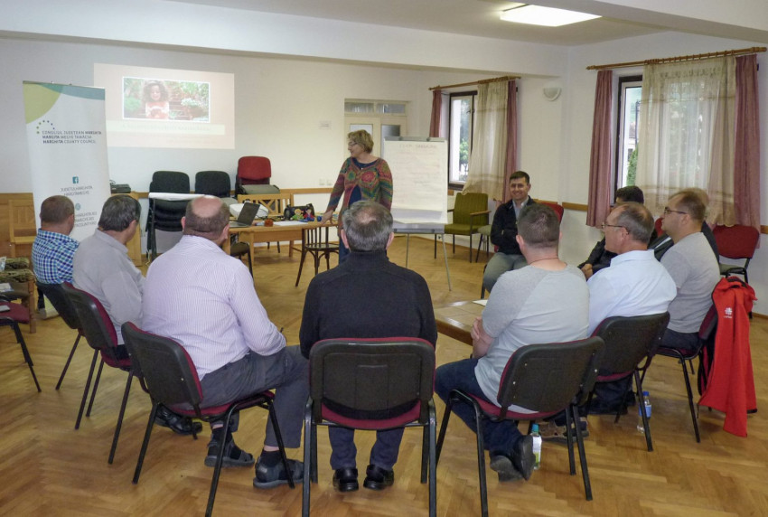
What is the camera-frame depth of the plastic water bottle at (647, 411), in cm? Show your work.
Edges: (643, 390), (643, 432)
Real size across the line of sight ~ 21.5 cm
Size in the image = 432 - 390 = 42 px
Focal length ~ 670 px
Distance = focal length * real size / size in the image = 670 * 21.5 / 42 = 343.0 cm
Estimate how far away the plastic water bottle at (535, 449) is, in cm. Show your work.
Edges: (534, 423), (539, 467)
Real size across the line of sight ~ 19.0 cm
Size in the image = sqrt((539 - 534)**2 + (467 - 423)**2) = 44 px
Distance = focal length * real size / size in the image = 670 * 19.0 / 44 = 289.3 cm
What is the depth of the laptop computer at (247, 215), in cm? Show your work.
Edges: (255, 203), (239, 227)
Real size across the line of sight ~ 26.0 cm
Size in the image = sqrt((255 - 239)**2 + (227 - 203)**2) = 29 px
Distance = focal length * real size / size in the image = 670 * 26.0 / 29 = 600.7 cm
